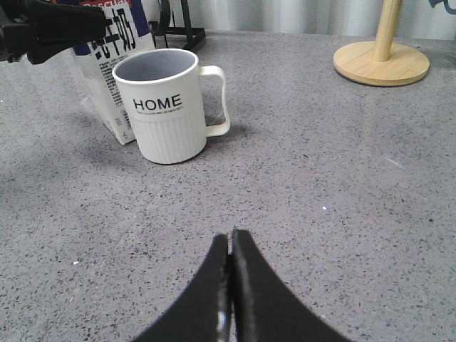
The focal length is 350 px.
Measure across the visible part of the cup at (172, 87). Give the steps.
Physical size ~ 11.3 cm
Opposite edges: (159, 49), (197, 154)
Apparent size = sqrt((197 - 159)**2 + (154 - 49)**2) = 112 px
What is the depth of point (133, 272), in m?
0.262
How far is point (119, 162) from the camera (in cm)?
37.6
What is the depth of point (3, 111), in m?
0.505
